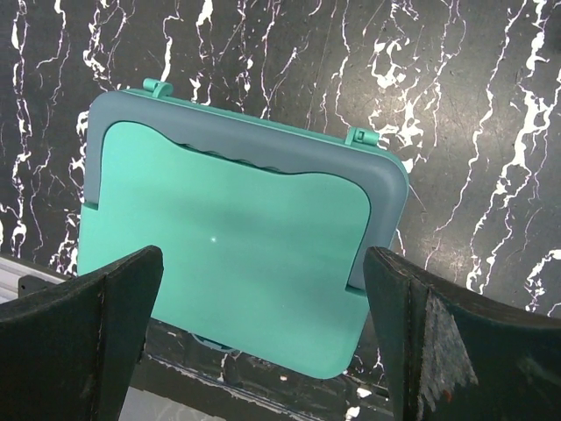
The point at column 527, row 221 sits 0.32 meters from the camera.
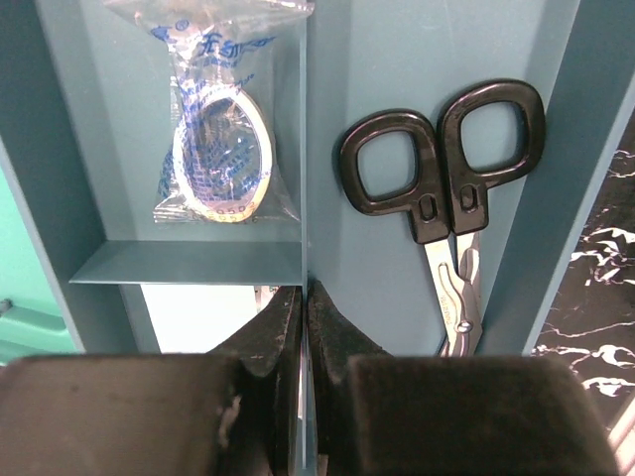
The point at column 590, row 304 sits 0.32 meters from the camera.
